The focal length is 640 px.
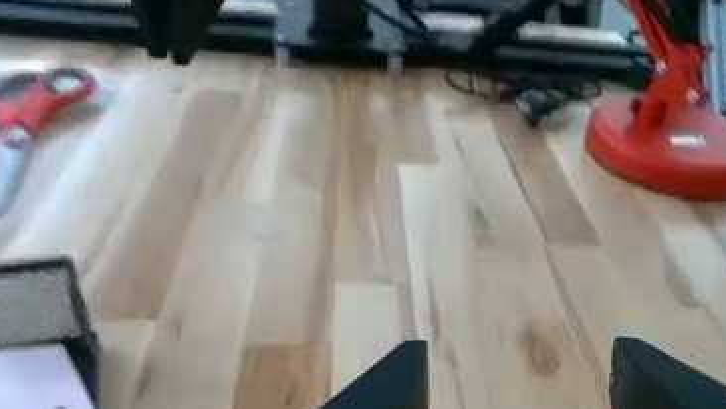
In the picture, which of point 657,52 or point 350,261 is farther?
point 657,52

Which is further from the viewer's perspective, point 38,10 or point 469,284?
point 38,10

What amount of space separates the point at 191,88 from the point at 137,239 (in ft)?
0.729

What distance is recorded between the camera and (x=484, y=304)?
0.360 metres

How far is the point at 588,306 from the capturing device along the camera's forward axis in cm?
36.1

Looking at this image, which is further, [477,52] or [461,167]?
[477,52]

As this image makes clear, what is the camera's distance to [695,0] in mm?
624

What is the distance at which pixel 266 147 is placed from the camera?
506 millimetres

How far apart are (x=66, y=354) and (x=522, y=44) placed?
552mm

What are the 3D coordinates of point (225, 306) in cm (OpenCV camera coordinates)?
(-7.1, 5.5, 35.3)

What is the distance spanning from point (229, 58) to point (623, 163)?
0.382 meters

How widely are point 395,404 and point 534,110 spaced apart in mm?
530

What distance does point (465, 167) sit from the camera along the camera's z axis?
1.622 feet

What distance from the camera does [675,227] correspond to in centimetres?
43.6

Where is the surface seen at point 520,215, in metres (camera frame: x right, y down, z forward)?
(0.111, 0.007, 0.442)

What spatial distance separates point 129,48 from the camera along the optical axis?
0.659 meters

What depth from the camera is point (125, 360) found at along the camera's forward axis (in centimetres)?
32.1
